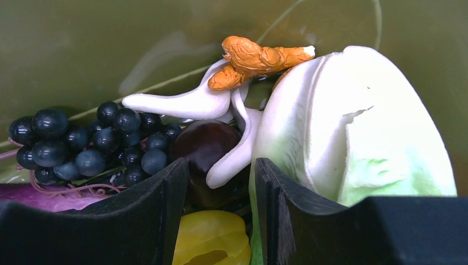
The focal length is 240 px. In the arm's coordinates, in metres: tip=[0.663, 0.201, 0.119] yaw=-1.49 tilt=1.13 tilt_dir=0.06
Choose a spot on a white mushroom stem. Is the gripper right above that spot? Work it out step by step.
White mushroom stem: at (234, 161)
Spot straight below the gripper: (220, 164)
Offset right in the picture ≈ 0.009 m
Offset up in the picture ≈ 0.002 m
Picture right, in the arm's axes = (cos(yaw), sin(yaw)) = (cos(-1.49), sin(-1.49)) = (0.081, -0.997)
Picture up, in the arm's axes = (-sin(yaw), cos(yaw)) = (0.997, 0.081)
Move = offset right × picture right + offset up × picture up = 0.009 × (0.081, -0.997) + 0.002 × (0.997, 0.081) = (0.003, -0.009) m
Goal = tip + move = (0.663, 0.201) + (0.003, -0.009) = (0.666, 0.192) m
Distance to move = √(0.003² + (-0.009)²) = 0.009 m
Lined up (within 0.02 m)? 0.009 < 0.02, so yes
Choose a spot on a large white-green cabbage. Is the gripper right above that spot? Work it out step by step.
Large white-green cabbage: at (348, 135)
Spot straight below the gripper: (220, 164)
Offset right in the picture ≈ 0.063 m
Offset up in the picture ≈ 0.008 m
Picture right, in the arm's axes = (cos(yaw), sin(yaw)) = (cos(-1.49), sin(-1.49)) = (0.081, -0.997)
Picture up, in the arm's axes = (-sin(yaw), cos(yaw)) = (0.997, 0.081)
Move = offset right × picture right + offset up × picture up = 0.063 × (0.081, -0.997) + 0.008 × (0.997, 0.081) = (0.013, -0.062) m
Goal = tip + move = (0.663, 0.201) + (0.013, -0.062) = (0.676, 0.139) m
Distance to move = √(0.013² + (-0.062)²) = 0.063 m
Lined up (within 0.02 m)? 0.063 ≥ 0.02, so no
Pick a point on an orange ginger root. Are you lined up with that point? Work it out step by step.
Orange ginger root: at (255, 60)
Spot straight below the gripper: (220, 164)
Offset right in the picture ≈ 0.022 m
Offset up in the picture ≈ 0.063 m
Picture right, in the arm's axes = (cos(yaw), sin(yaw)) = (cos(-1.49), sin(-1.49)) = (0.081, -0.997)
Picture up, in the arm's axes = (-sin(yaw), cos(yaw)) = (0.997, 0.081)
Move = offset right × picture right + offset up × picture up = 0.022 × (0.081, -0.997) + 0.063 × (0.997, 0.081) = (0.065, -0.017) m
Goal = tip + move = (0.663, 0.201) + (0.065, -0.017) = (0.728, 0.184) m
Distance to move = √(0.065² + (-0.017)²) = 0.067 m
Lined up (within 0.02 m)? 0.067 ≥ 0.02, so no
